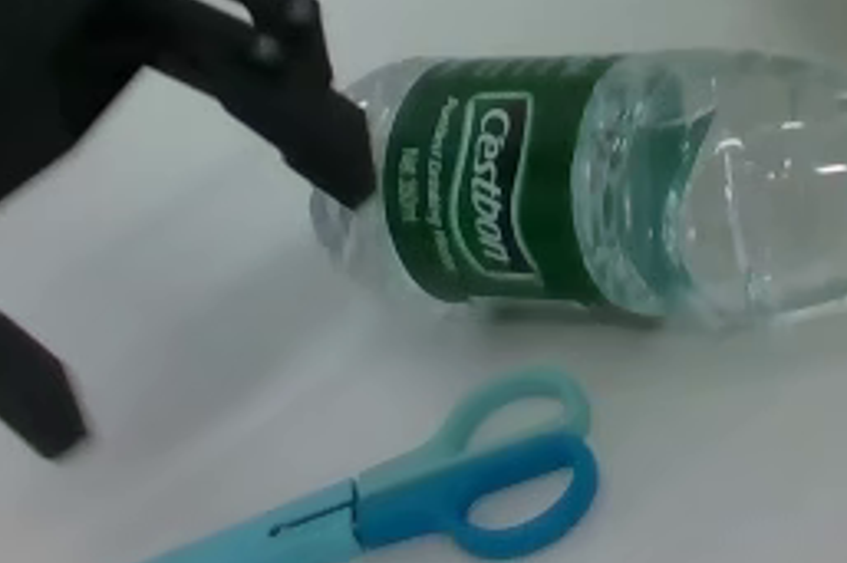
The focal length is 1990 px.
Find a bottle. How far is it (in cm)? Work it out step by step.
Position in the image: (673, 186)
Endpoints: (695, 51), (695, 324)
Size in the image = 324 − 51 = 273 px
True size ≈ 6.0 cm
Depth = focal length × true size / size in the image = 1990 × 6.0 / 273 = 43.7 cm
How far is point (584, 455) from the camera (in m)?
0.427
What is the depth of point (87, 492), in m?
0.492
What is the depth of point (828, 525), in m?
0.389
